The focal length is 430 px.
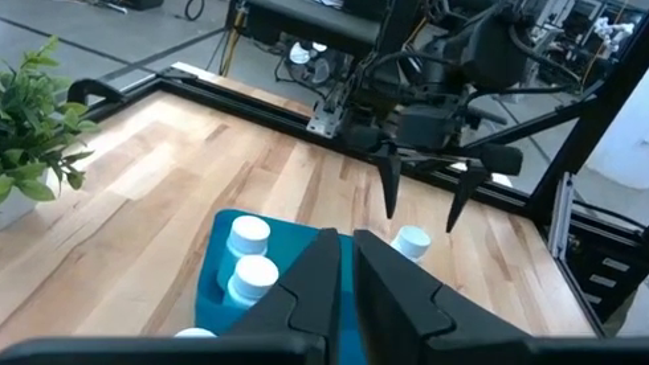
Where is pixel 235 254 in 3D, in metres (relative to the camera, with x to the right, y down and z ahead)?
(-0.081, 0.065, 0.388)

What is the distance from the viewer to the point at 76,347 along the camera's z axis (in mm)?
34

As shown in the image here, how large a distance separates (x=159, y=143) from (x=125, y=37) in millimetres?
3013

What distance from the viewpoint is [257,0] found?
1130mm

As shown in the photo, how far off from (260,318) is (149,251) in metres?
0.41

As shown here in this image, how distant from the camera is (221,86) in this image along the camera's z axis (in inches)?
32.77

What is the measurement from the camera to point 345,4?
4.388ft

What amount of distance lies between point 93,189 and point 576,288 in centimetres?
66.1

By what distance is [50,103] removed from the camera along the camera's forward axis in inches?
15.19

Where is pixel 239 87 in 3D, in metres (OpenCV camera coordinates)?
(-0.174, -0.193, 0.862)

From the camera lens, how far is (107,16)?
3.40 m

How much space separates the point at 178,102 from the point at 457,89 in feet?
1.61

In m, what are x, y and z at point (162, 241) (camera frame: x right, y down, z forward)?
(-0.172, 0.062, 0.449)

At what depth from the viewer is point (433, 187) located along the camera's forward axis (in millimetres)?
769

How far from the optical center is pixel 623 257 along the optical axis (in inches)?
32.61

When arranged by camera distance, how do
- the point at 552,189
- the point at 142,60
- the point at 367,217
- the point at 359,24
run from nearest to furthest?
the point at 367,217, the point at 552,189, the point at 359,24, the point at 142,60

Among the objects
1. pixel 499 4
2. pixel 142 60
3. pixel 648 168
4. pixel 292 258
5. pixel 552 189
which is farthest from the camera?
pixel 648 168

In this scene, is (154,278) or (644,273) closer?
(154,278)

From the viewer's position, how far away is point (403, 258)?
3.45 inches

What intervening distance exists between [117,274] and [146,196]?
12.9 centimetres

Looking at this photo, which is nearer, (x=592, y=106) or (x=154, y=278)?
(x=154, y=278)

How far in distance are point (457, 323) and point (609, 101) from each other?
0.76 m

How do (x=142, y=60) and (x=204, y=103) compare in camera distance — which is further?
(x=142, y=60)
